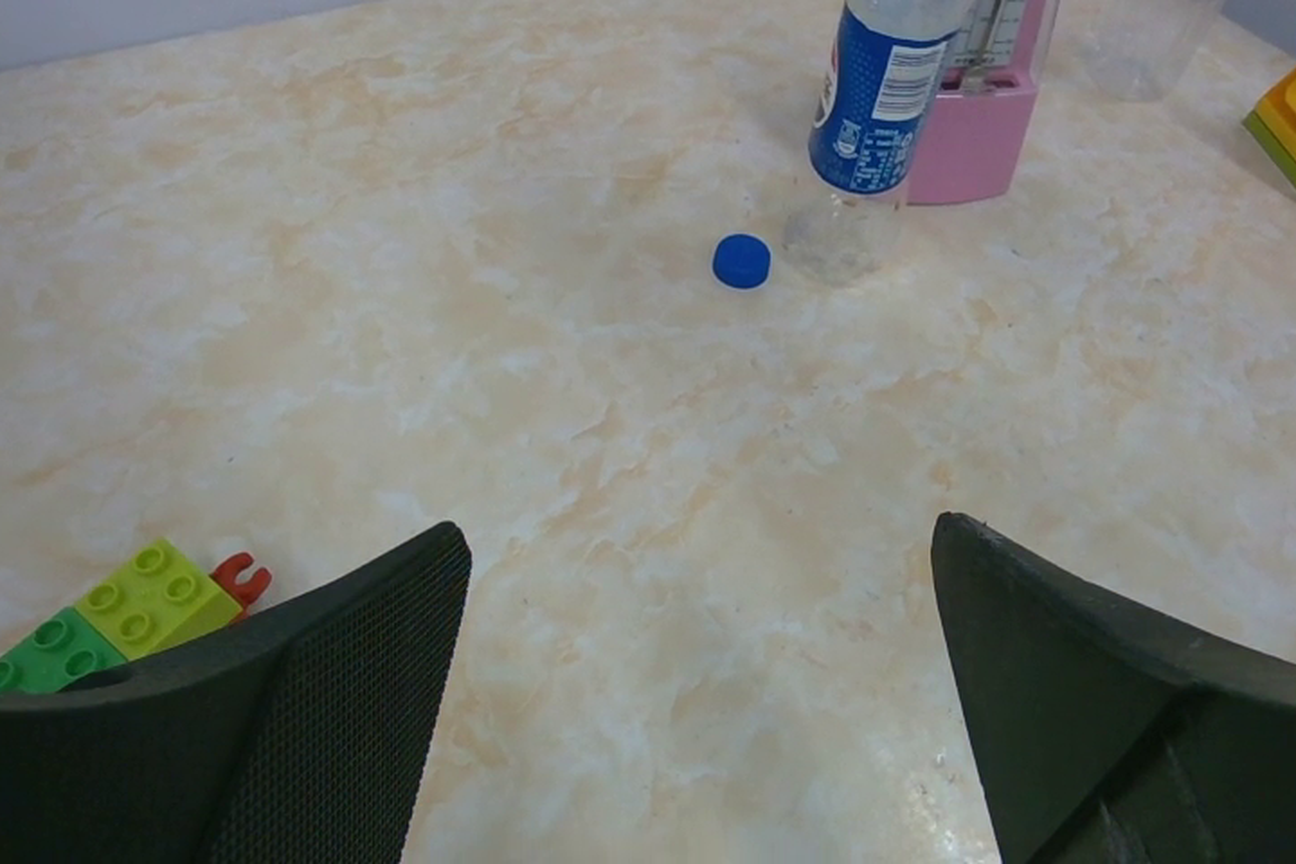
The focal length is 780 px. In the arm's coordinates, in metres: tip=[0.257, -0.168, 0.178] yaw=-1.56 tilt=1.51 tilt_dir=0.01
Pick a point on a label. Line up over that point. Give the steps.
Label: pixel (888, 71)
Spot straight below the gripper: (668, 756)
Offset right in the image ~ 0.078 m
Offset up in the image ~ 0.232 m
Image right, in the arm's axes = (cos(yaw), sin(yaw)) = (cos(-1.56), sin(-1.56)) = (0.011, -1.000)
Image up, in the arm's axes = (-sin(yaw), cos(yaw)) = (1.000, 0.011)
Move = offset right * image right + offset up * image up = 0.078 * (0.011, -1.000) + 0.232 * (1.000, 0.011) = (0.233, -0.075) m
Goal = tip + move = (0.257, -0.168) + (0.233, -0.075) = (0.490, -0.243) m
Distance to move = sqrt(0.233**2 + (-0.075)**2) = 0.245 m
Already lined up (within 0.02 m)? 0.245 >= 0.02, so no
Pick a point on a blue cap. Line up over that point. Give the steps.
Blue cap: pixel (738, 265)
Spot straight below the gripper: (668, 756)
Offset right in the image ~ 0.030 m
Offset up in the image ~ 0.242 m
Image right, in the arm's axes = (cos(yaw), sin(yaw)) = (cos(-1.56), sin(-1.56)) = (0.011, -1.000)
Image up, in the arm's axes = (-sin(yaw), cos(yaw)) = (1.000, 0.011)
Move = offset right * image right + offset up * image up = 0.030 * (0.011, -1.000) + 0.242 * (1.000, 0.011) = (0.242, -0.027) m
Goal = tip + move = (0.257, -0.168) + (0.242, -0.027) = (0.499, -0.195) m
Distance to move = sqrt(0.242**2 + (-0.027)**2) = 0.244 m
Already lined up (within 0.02 m)? 0.244 >= 0.02, so no
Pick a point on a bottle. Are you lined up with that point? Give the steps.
Bottle: pixel (861, 242)
Spot straight below the gripper: (668, 756)
Offset right in the image ~ 0.090 m
Offset up in the image ~ 0.240 m
Image right, in the arm's axes = (cos(yaw), sin(yaw)) = (cos(-1.56), sin(-1.56)) = (0.011, -1.000)
Image up, in the arm's axes = (-sin(yaw), cos(yaw)) = (1.000, 0.011)
Move = offset right * image right + offset up * image up = 0.090 * (0.011, -1.000) + 0.240 * (1.000, 0.011) = (0.241, -0.087) m
Goal = tip + move = (0.257, -0.168) + (0.241, -0.087) = (0.498, -0.255) m
Distance to move = sqrt(0.241**2 + (-0.087)**2) = 0.256 m
Lined up (within 0.02 m)? 0.256 >= 0.02, so no
